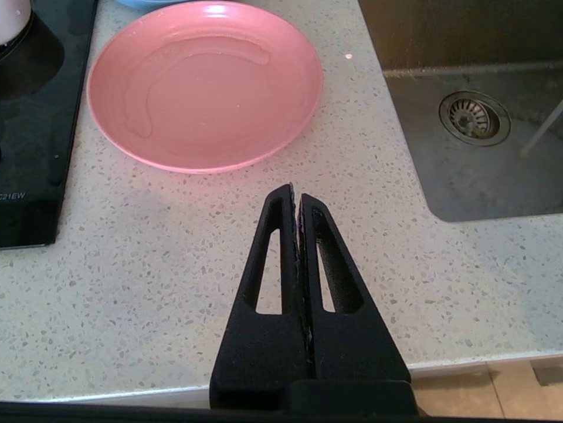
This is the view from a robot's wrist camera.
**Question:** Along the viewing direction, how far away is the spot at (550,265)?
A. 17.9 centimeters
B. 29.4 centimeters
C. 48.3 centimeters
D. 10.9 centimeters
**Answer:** B

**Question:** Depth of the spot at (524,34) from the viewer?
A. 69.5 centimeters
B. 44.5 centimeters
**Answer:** A

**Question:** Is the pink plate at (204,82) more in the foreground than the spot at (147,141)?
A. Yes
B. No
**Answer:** B

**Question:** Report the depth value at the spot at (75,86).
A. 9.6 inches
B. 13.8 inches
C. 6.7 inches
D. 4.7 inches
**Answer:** B

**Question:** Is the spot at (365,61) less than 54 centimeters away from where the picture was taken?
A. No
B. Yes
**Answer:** B

